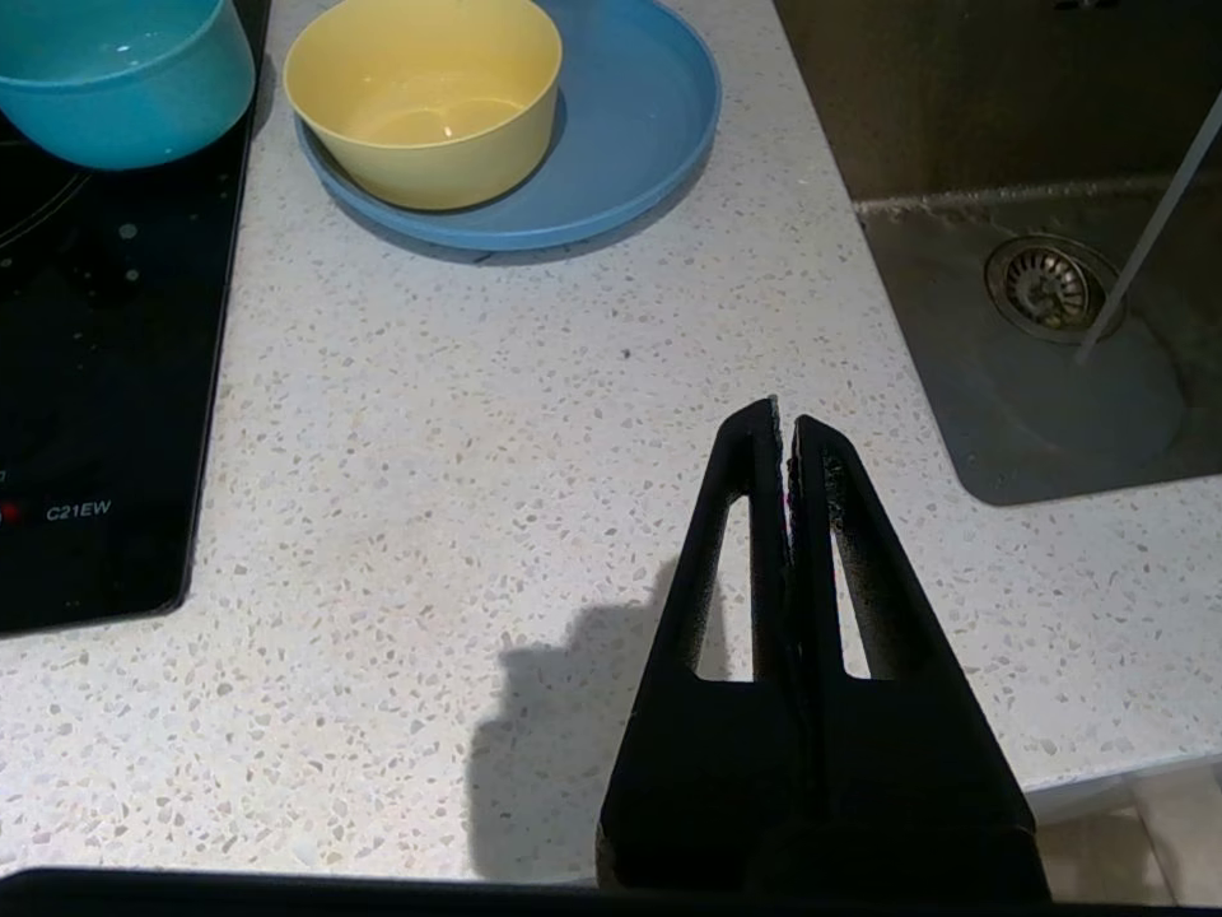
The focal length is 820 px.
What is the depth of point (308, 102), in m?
0.352
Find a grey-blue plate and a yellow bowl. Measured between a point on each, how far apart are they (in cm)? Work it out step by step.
Grey-blue plate: at (644, 113), depth ≈ 40.2 cm
Yellow bowl: at (425, 94), depth ≈ 39.5 cm
Gap in the image plane ≈ 10.7 cm
Depth gap = 40.2 - 39.5 = 0.7 cm
Total distance = √(gap in the image plane² + depth gap²) = √(10.7² + 0.7²) = 10.7 cm
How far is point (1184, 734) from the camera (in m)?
0.270
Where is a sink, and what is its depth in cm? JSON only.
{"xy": [1152, 408], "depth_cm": 59.4}
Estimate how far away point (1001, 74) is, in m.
0.616
